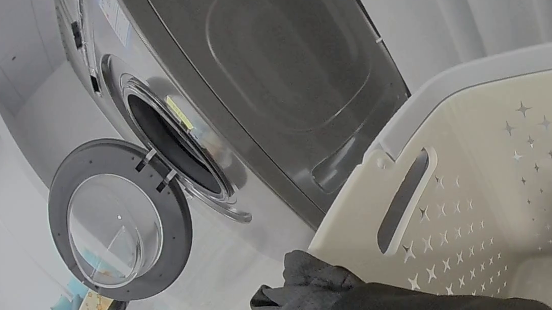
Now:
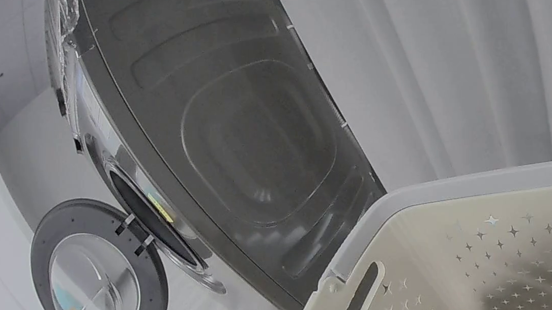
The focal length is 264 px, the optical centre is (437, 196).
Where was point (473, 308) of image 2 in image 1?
[524, 226]
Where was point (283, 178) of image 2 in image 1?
[315, 85]
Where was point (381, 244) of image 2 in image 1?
[434, 129]
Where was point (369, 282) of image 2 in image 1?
[419, 170]
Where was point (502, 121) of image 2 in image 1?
[550, 38]
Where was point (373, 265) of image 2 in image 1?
[423, 151]
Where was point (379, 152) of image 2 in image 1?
[416, 71]
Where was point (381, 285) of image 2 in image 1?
[433, 176]
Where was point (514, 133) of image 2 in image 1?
out of view
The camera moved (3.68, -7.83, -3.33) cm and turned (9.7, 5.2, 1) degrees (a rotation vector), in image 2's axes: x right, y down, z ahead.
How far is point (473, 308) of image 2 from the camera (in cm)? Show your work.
Match in image 1: (524, 226)
Lens distortion: too large to triangulate
Depth by eye ≈ 42.8 cm
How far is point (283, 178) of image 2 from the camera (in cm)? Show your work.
Match in image 1: (315, 85)
Lens distortion: too large to triangulate
Depth by eye ≈ 42.7 cm
